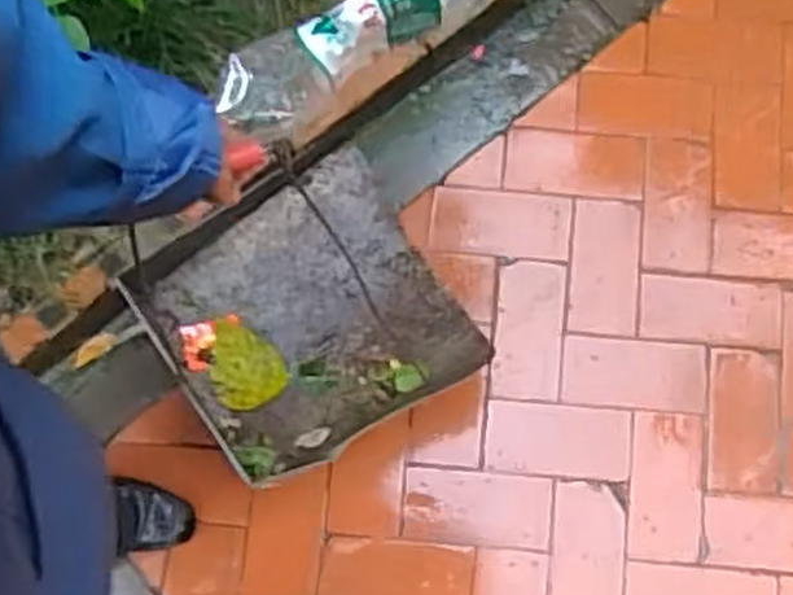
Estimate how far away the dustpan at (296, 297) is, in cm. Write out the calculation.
Opposite edges: (183, 394), (420, 253)
Real size ~ 32.9 cm
Size in pixels = sqrt((420 - 183)**2 + (394 - 253)**2) = 276 px
Focal length ~ 960 px
Distance = focal length * real size / size in pixels = 960 * 32.9 / 276 = 114.4 cm
